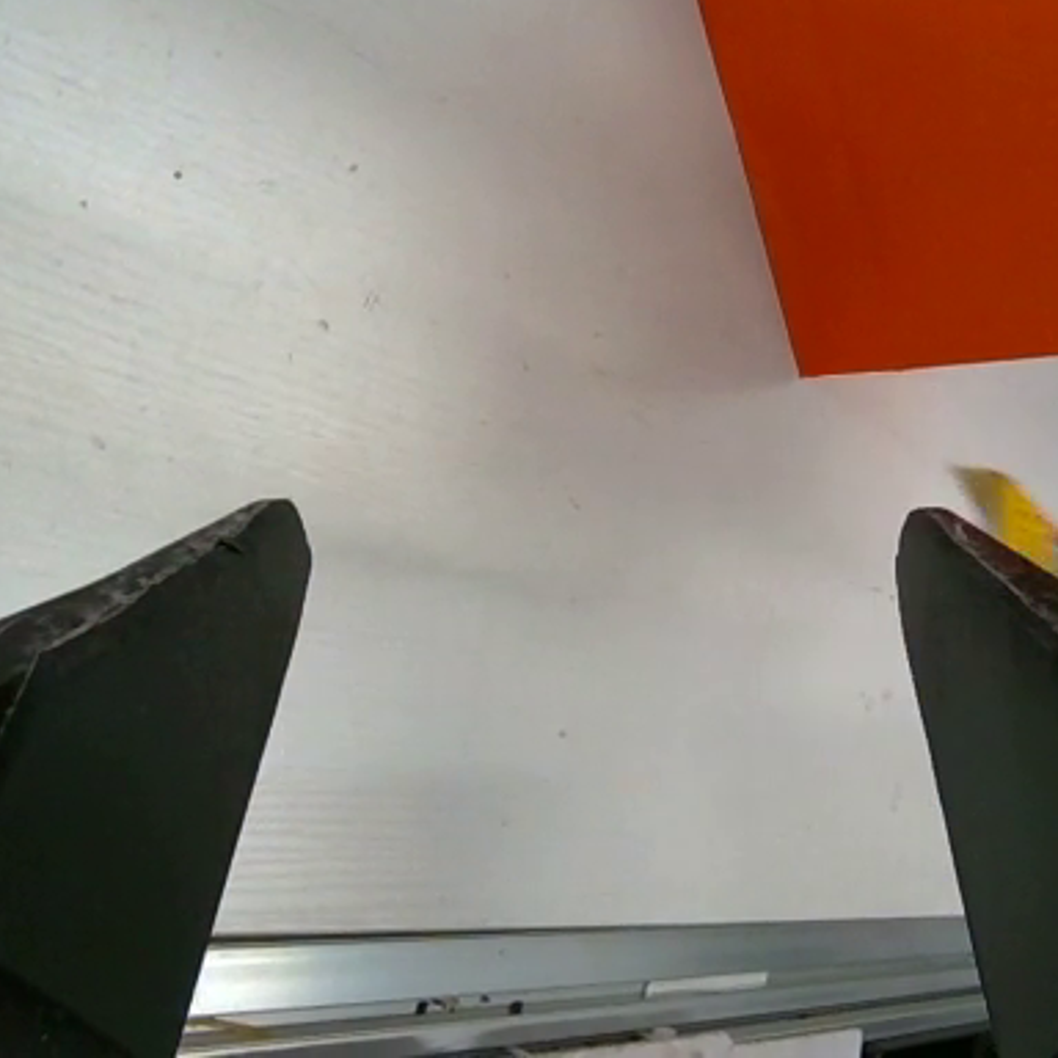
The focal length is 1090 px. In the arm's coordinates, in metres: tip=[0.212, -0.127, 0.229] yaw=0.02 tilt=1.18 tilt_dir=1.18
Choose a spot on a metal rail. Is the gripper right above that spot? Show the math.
Metal rail: at (574, 979)
Spot straight below the gripper: (92, 537)
Gap right in the image ≈ 0.181 m
Gap up in the image ≈ -0.165 m
Image right, in the arm's axes = (cos(yaw), sin(yaw)) = (cos(0.02), sin(0.02)) = (1.000, 0.020)
Image up, in the arm's axes = (-sin(yaw), cos(yaw)) = (-0.020, 1.000)
Move = gap right * image right + gap up * image up = 0.181 * (1.000, 0.020) + (-0.165) * (-0.020, 1.000) = (0.184, -0.161) m
Target = tip + move = (0.212, -0.127) + (0.184, -0.161) = (0.396, -0.288) m
Distance to move = sqrt(0.184^2 + (-0.161)^2) = 0.244 m
Lined up (within 0.02 m)? 0.244 >= 0.02, so no
